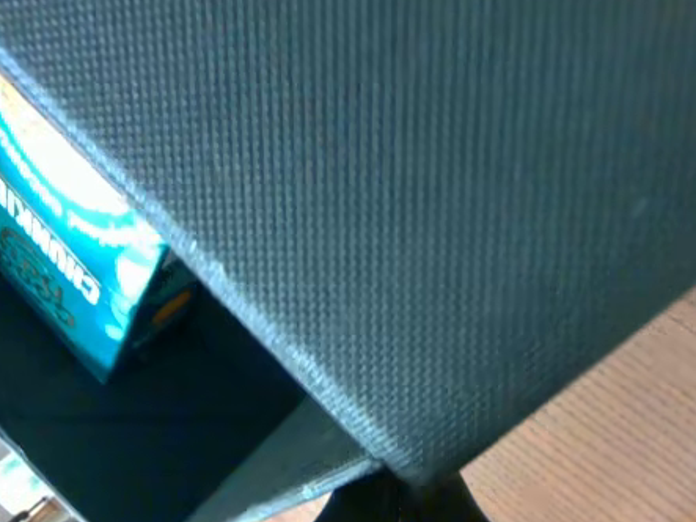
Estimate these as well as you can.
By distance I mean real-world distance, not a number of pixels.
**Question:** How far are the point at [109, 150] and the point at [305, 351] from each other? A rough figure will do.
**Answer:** 4 centimetres

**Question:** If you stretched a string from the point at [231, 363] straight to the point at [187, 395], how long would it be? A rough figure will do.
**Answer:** 2 centimetres

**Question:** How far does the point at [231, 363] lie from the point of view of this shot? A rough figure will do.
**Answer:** 20 centimetres

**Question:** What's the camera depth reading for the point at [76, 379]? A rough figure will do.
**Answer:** 20 centimetres

